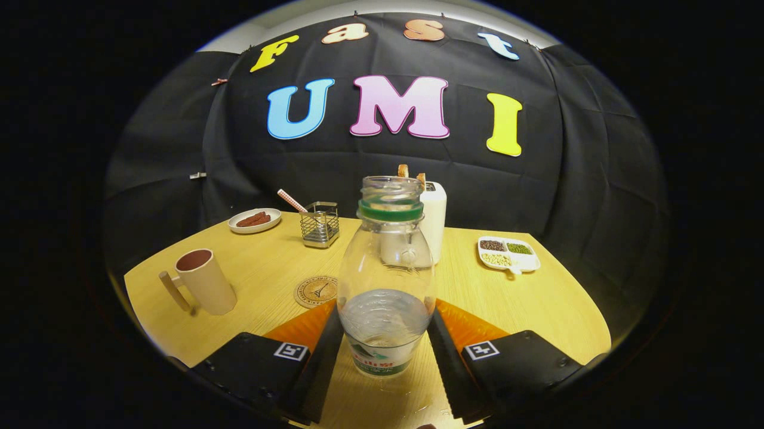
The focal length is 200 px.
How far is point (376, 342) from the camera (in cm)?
9.5
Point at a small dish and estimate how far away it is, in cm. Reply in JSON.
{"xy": [242, 230], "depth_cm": 51.0}
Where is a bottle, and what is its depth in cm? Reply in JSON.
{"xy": [385, 291], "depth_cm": 9.3}
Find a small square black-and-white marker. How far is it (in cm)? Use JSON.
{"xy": [481, 350], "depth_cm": 6.2}
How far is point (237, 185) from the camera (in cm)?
81.8
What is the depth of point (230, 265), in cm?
34.2
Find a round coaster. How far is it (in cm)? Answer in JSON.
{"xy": [317, 289], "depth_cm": 29.5}
